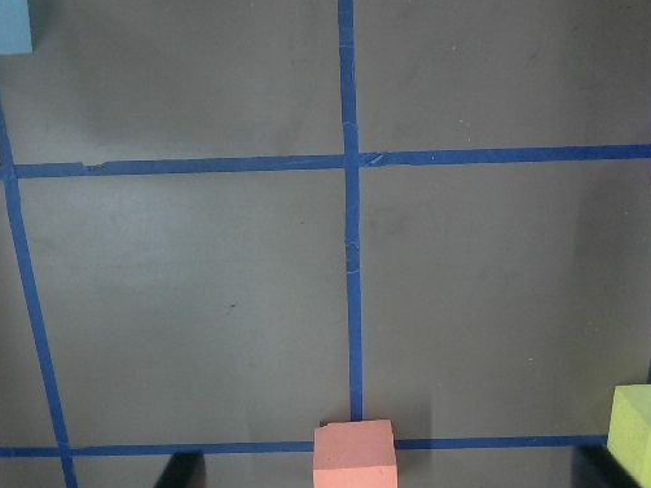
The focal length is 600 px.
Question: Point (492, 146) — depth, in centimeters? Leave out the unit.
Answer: 41.9

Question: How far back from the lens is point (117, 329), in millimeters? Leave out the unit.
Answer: 474

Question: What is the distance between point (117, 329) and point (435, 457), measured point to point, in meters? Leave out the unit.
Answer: 0.280

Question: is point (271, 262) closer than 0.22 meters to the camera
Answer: No.

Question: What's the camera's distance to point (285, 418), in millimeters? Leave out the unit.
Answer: 495

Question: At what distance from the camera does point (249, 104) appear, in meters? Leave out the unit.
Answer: 0.415

